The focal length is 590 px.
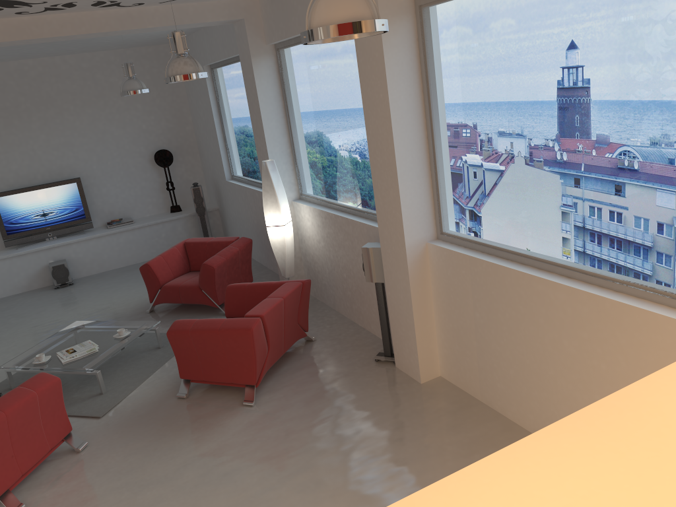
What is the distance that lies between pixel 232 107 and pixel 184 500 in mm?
6109

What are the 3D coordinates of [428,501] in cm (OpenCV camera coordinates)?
(18, 49, 115)

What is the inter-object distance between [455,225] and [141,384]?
11.1ft

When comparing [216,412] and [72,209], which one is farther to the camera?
[72,209]

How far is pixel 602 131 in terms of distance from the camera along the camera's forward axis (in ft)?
10.2

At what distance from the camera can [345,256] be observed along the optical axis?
6128mm

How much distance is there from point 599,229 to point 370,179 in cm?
255

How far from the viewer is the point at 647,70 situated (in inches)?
110

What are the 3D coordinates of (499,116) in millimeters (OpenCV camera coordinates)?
(1038, -881, 3765)

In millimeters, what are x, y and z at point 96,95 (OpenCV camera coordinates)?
(-4035, -2644, 9790)

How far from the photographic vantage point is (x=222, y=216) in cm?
1034

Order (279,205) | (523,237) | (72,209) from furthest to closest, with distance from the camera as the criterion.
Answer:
1. (72,209)
2. (279,205)
3. (523,237)

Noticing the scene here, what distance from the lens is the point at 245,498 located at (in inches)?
152

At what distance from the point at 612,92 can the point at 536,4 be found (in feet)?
2.30

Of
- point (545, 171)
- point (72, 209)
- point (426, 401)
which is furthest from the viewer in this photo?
point (72, 209)

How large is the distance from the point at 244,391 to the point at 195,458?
3.08ft

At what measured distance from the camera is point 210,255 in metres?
7.66

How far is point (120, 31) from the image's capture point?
19.5 ft

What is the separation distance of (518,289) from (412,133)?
1.42 m

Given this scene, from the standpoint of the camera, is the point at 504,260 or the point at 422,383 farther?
the point at 422,383

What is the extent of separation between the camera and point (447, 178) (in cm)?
442

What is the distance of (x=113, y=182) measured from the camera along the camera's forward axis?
33.4 feet
